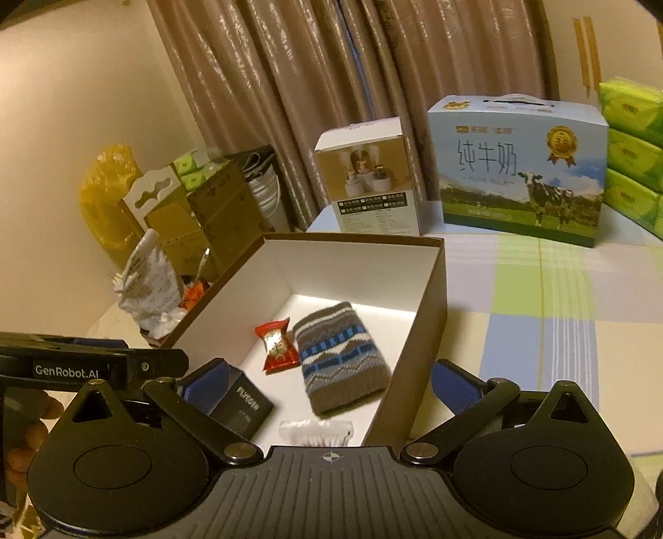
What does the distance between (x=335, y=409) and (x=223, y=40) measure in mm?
1644

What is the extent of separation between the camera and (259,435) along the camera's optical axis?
0.31m

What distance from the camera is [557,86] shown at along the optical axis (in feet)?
2.51

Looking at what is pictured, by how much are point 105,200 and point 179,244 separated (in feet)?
1.52

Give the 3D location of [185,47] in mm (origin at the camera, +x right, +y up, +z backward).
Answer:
(-804, 1332, -1208)

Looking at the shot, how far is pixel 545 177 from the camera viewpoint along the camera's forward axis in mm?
339

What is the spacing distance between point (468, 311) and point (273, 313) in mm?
269

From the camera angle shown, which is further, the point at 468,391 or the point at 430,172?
the point at 430,172

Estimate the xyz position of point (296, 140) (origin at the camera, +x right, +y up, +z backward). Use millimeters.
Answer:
(-167, 716, -1411)

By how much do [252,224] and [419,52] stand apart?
3.339ft

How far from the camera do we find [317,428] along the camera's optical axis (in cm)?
29.2

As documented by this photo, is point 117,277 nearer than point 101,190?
Yes

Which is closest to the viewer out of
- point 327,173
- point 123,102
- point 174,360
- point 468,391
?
point 468,391

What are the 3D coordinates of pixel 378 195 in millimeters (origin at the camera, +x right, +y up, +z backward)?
(74, 136, -454)

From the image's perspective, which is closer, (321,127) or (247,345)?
(247,345)

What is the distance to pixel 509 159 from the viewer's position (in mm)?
359

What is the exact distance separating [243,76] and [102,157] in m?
0.78

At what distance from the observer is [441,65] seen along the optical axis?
0.94 meters

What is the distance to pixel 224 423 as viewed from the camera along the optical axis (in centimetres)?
27.5

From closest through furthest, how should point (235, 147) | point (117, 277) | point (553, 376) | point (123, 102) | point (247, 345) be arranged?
point (553, 376), point (247, 345), point (117, 277), point (123, 102), point (235, 147)

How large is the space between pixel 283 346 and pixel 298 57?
1.32 meters

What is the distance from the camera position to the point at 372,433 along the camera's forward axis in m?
0.18

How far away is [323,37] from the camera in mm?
1005
